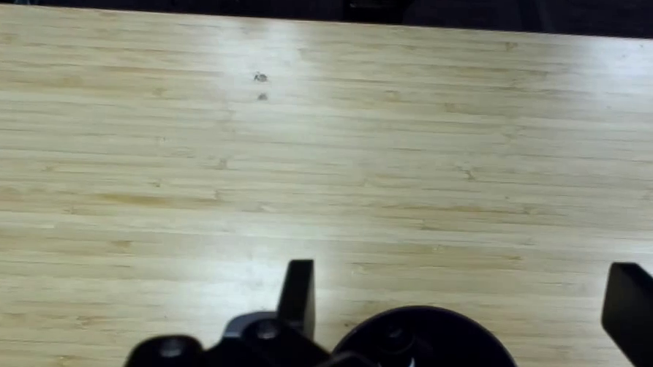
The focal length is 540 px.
Prompt: So how far is the cup at pixel (465,357) from the spot at pixel (104,248)?
Response: 9.2 inches.

Prompt: Checking: how far is the spot at pixel (559,191) from my camera right now?
Response: 13.8 inches.

Prompt: Need to know how much deeper the spot at pixel (27,1) is than the spot at pixel (238,26).
Response: 30.6 inches.

